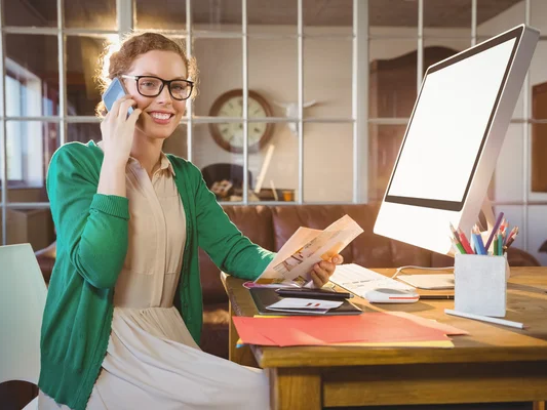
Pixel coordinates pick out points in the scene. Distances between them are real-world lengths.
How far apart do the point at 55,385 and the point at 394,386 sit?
703 millimetres

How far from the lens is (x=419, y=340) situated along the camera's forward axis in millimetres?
871

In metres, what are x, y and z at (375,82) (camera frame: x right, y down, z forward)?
(0.89, -1.08, 5.10)

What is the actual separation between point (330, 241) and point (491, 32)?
141 inches

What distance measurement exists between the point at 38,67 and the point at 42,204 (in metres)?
0.91

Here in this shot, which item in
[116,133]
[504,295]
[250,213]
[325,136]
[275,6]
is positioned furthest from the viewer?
[325,136]

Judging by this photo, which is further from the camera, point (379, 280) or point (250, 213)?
point (250, 213)

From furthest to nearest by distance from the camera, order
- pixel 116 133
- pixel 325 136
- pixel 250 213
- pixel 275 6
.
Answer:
pixel 325 136 → pixel 275 6 → pixel 250 213 → pixel 116 133

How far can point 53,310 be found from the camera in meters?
1.21

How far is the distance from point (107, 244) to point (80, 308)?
0.50ft

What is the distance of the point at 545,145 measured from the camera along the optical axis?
12.9ft

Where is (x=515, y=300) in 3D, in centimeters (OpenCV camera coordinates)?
(51, 20, 123)

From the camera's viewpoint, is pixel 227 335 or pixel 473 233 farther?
pixel 227 335

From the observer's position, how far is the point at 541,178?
4.10 metres

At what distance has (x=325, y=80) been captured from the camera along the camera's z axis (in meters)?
4.86

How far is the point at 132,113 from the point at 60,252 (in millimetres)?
347

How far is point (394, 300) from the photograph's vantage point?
1.21 m

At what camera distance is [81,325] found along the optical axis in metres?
1.16

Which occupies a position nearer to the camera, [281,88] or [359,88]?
[359,88]

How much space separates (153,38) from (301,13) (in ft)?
7.15

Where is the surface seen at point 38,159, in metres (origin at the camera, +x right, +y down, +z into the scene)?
(-1.44, -0.28, 3.56)

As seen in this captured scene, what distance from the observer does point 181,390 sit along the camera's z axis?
1.06m

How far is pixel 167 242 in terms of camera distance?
1.38 m
